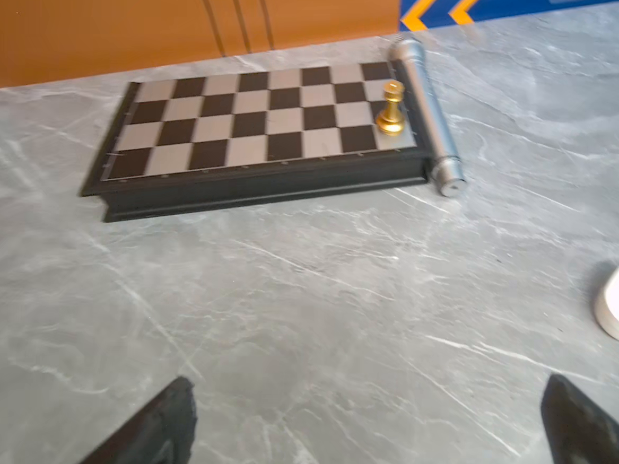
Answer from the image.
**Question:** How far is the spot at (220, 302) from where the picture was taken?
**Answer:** 31.2 cm

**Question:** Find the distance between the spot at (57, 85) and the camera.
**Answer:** 51.4 cm

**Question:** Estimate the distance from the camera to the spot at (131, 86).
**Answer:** 42.8 cm

